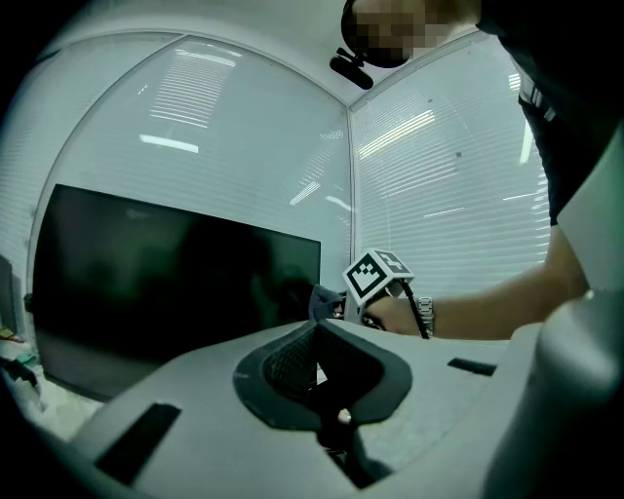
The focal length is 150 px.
Q1. Find the distance between the spot at pixel (311, 200) and the spot at pixel (325, 236). Use meters.
A1. 0.163 metres

Q2. Is it the spot at pixel (448, 274) or the spot at pixel (427, 201) that's closer to the camera?
A2. The spot at pixel (448, 274)

Q3. Work out how far the spot at pixel (347, 319) is from the camera's viewpoint. Use meters.
A3. 0.211 metres

Q4. Can you estimate how far the spot at pixel (427, 201) is from the spot at pixel (347, 319)? Use meters.
A4. 0.530 metres

Q5. Which of these two is further from the camera: the spot at pixel (341, 167), the spot at pixel (324, 225)?
A5. The spot at pixel (341, 167)

